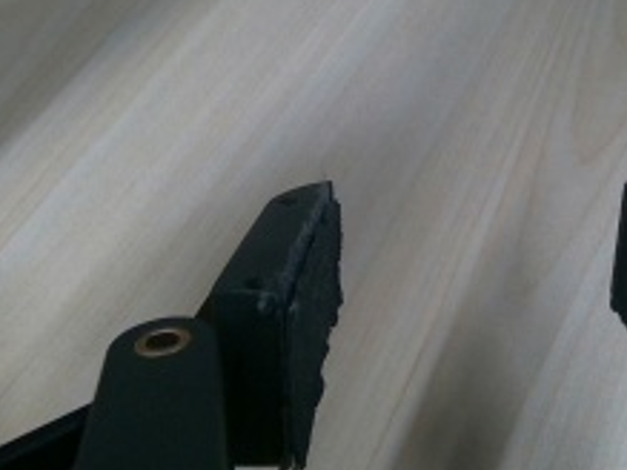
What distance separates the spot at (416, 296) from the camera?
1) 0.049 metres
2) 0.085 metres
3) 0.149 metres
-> 3
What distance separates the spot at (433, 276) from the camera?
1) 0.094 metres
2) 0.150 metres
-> 2
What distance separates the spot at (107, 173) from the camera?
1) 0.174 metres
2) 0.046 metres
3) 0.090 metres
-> 1
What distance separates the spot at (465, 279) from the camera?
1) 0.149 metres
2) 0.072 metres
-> 1
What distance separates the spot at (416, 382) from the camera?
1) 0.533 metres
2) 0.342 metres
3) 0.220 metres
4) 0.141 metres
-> 4
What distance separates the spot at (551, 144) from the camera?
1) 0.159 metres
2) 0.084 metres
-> 1
